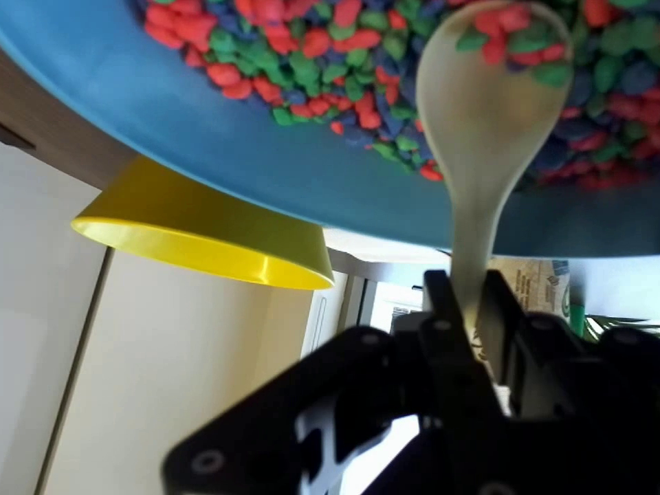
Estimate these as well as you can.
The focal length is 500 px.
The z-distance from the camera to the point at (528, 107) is 13 centimeters.
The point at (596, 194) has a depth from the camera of 15 centimeters.
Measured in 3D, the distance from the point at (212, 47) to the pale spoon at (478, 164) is 8 centimeters.
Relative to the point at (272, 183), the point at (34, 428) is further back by 140 centimeters.
